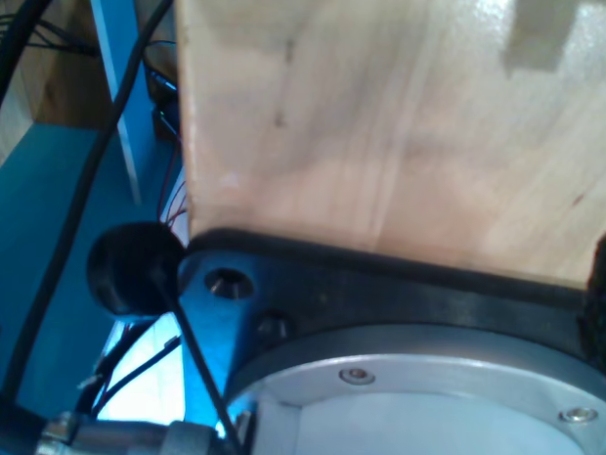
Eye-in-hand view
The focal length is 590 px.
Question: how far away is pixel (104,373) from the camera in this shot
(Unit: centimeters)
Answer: 19.0 cm.

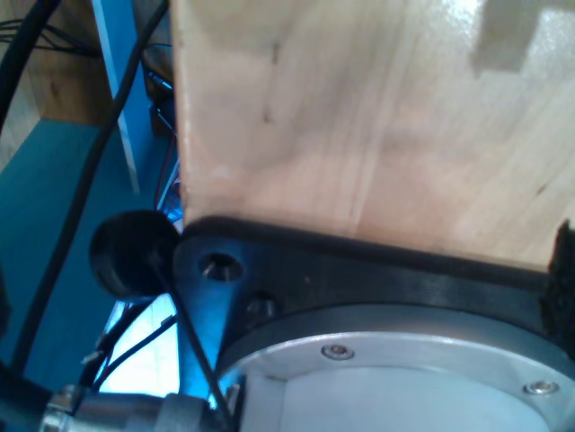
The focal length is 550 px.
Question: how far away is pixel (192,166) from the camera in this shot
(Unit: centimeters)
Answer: 11.6 cm.

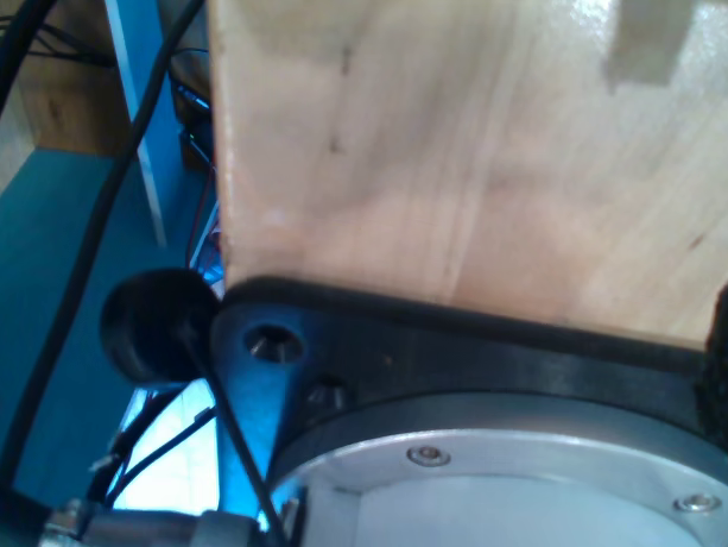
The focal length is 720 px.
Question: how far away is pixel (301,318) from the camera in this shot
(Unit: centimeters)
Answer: 12.4 cm.

